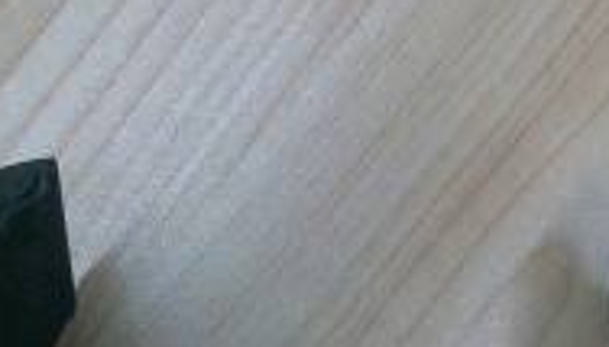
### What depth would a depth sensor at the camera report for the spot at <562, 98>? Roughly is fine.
~120 millimetres

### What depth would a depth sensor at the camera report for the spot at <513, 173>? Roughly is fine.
~114 millimetres

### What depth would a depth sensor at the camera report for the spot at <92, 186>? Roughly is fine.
~111 millimetres

